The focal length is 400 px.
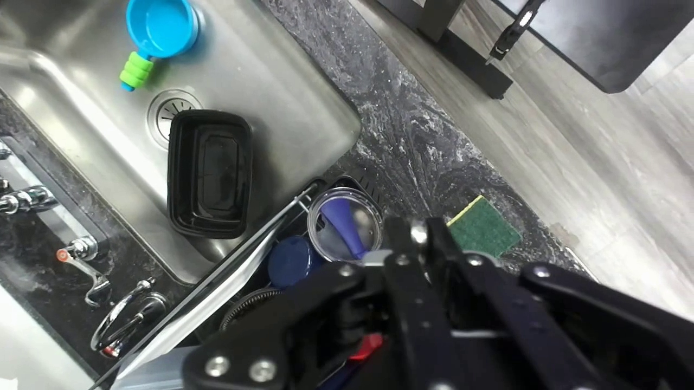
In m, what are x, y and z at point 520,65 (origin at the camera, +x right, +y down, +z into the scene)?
(0.589, -0.444, 1.349)

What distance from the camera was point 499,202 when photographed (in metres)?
0.562

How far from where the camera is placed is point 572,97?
1.352 metres

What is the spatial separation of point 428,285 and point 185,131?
2.330 ft

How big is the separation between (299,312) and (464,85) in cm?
140.4

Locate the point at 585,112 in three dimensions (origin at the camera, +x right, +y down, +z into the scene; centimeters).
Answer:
(81.3, -28.5, 135.5)

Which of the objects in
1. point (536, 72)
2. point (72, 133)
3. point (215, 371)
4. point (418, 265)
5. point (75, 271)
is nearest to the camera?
point (215, 371)

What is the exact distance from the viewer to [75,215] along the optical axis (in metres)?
0.640

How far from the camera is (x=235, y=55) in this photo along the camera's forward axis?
72.3 cm

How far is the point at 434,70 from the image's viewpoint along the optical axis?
4.518ft

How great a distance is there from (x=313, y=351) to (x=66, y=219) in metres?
0.686

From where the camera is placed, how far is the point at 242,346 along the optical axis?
88mm

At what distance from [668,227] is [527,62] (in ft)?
2.491

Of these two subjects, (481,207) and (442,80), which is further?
(442,80)

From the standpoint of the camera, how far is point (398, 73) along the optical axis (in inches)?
21.73

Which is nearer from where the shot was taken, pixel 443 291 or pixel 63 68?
pixel 443 291

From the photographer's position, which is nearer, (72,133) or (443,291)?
(443,291)

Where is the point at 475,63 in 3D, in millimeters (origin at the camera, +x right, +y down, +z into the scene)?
(423, -439, 1312)

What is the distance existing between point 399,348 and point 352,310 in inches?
1.42

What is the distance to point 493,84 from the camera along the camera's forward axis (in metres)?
1.318

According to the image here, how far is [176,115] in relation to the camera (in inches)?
27.95

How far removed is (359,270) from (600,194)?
60.80 inches

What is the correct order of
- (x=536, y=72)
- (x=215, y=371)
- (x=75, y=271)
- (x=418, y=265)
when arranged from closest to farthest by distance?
1. (x=215, y=371)
2. (x=418, y=265)
3. (x=75, y=271)
4. (x=536, y=72)
